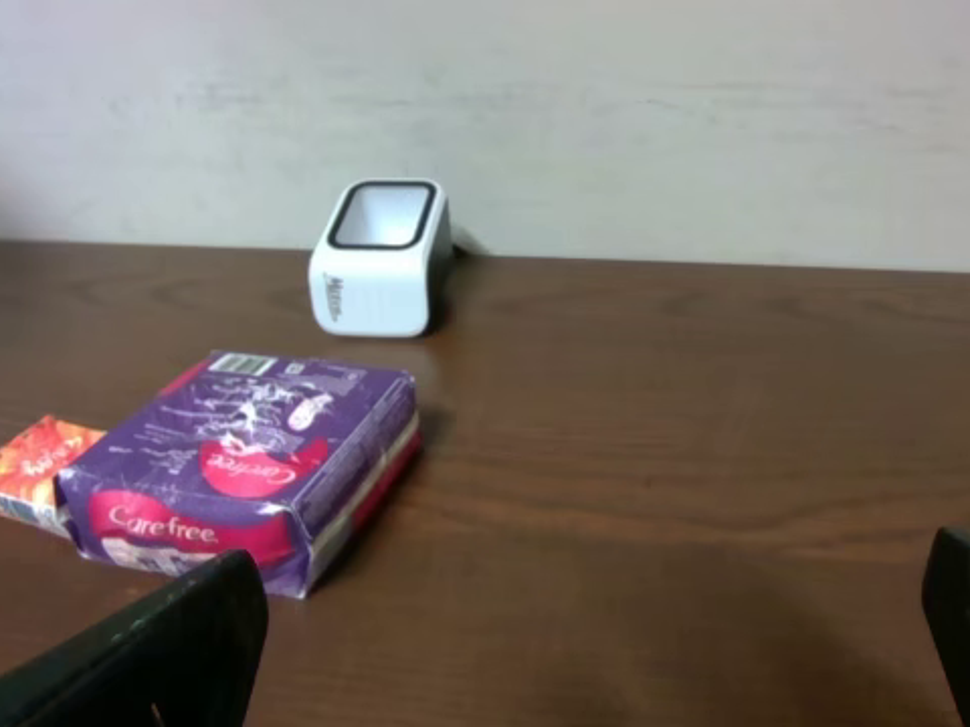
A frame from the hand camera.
Which way should someone move the purple pack so it appears centred left-to-right in the photo, with the camera unchanged?
[1] right
[2] left
[1]
Destination is the purple pack. Moving the scanner there: closer to the camera or farther from the camera?
[1] closer
[2] farther
[1]
Pretend the robot grabs the scanner and brings it to the orange packet. Does the gripper carry it left or right in the frame?
[1] right
[2] left
[2]
From where the camera sits, is the scanner closer or farther than the orange packet?
[1] closer
[2] farther
[2]
